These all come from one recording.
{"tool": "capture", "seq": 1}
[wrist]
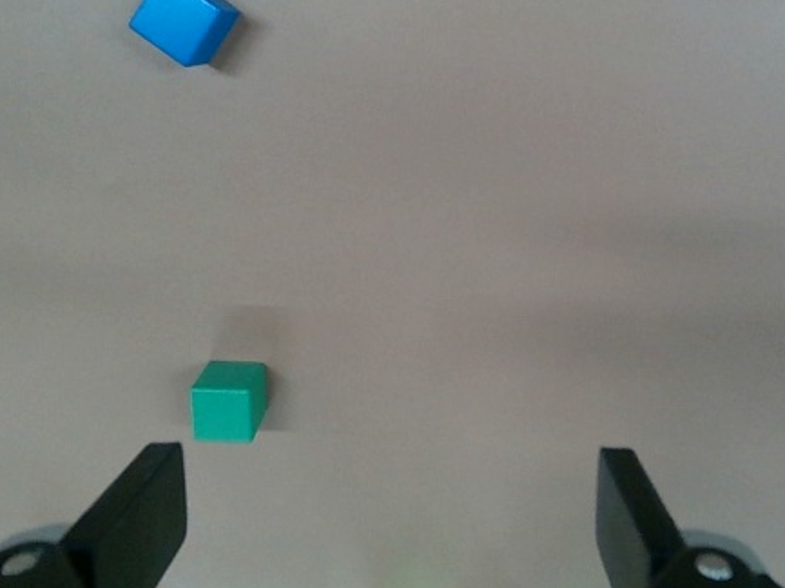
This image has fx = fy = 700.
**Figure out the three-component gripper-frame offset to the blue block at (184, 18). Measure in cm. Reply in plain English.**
To get to the blue block at (184, 18): 16.9 cm to the left, 15.4 cm up and 34.8 cm forward.

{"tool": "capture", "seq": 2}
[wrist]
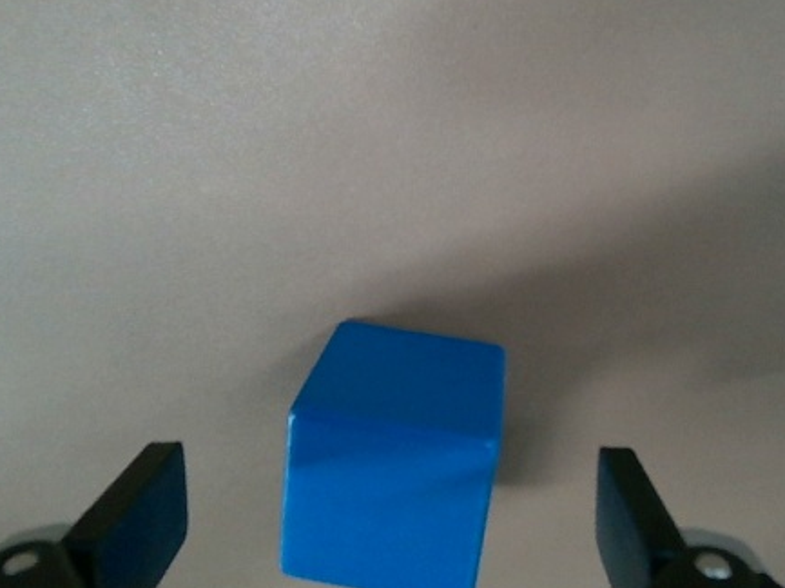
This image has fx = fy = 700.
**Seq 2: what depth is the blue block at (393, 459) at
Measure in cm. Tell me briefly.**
Depth: 15.9 cm.

